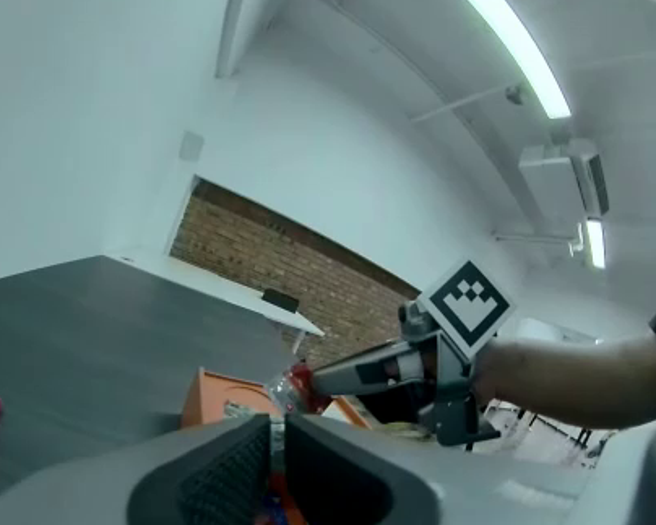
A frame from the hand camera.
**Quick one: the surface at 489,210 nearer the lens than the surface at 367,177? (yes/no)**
No.

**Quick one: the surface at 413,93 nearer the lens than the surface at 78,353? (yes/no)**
No.

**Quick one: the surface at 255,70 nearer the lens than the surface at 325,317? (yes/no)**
Yes.

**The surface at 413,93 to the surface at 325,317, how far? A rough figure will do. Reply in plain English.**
Roughly 2.2m in a straight line.

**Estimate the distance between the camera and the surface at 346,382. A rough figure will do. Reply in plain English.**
0.2m or so.

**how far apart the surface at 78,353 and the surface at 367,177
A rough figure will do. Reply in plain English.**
They're about 2.3m apart.

